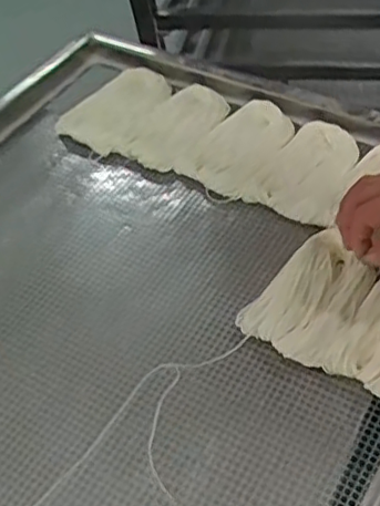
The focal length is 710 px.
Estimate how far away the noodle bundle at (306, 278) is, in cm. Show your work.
Endpoints: (242, 332), (339, 235)
True size ≈ 12.4 cm
Size in the image = √((339 − 242)² + (332 − 235)²) = 137 px
Depth = focal length × true size ÷ size in the image = 710 × 12.4 ÷ 137 = 64.3 cm
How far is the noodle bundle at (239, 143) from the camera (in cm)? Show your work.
Endpoints: (276, 105), (204, 186)
True size ≈ 12.2 cm
Size in the image = √((276 − 204)² + (186 − 105)²) = 108 px
Depth = focal length × true size ÷ size in the image = 710 × 12.2 ÷ 108 = 80.2 cm
